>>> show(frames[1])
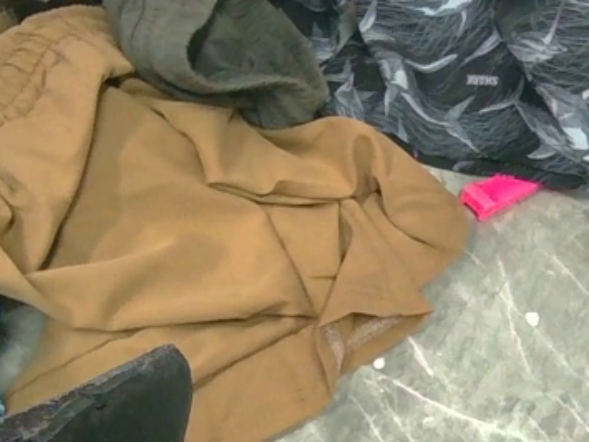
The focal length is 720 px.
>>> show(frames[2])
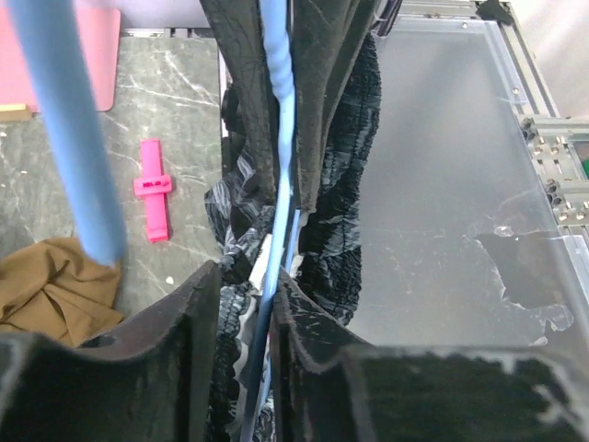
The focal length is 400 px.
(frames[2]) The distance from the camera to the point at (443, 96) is 28 inches.
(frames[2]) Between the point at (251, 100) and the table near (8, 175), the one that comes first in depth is the point at (251, 100).
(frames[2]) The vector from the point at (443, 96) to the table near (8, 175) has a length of 27 inches.
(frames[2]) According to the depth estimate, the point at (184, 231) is 21 inches from the camera.
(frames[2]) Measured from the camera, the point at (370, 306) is 21 inches away.
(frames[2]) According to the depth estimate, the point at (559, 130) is 27 inches from the camera.
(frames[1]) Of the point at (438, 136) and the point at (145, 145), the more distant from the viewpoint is the point at (438, 136).
